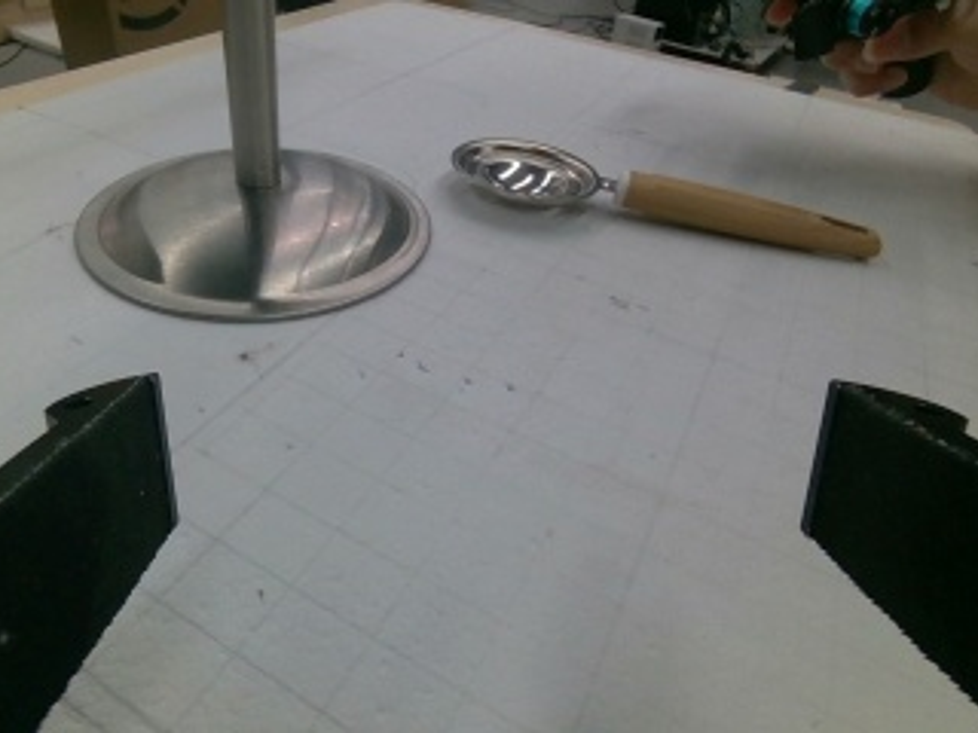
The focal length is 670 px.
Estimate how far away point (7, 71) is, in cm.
213.8
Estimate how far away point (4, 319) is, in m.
0.23
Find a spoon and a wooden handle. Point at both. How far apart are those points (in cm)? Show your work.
Spoon: at (533, 175), depth ≈ 33.2 cm
Wooden handle: at (680, 203), depth ≈ 31.3 cm
Offset across the image ≈ 6.9 cm
Depth offset = 33.2 − 31.3 = 1.9 cm
Distance = √(offset across the image² + depth offset²) = √(6.9² + 1.9²) = 7.2 cm
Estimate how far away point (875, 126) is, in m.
0.47
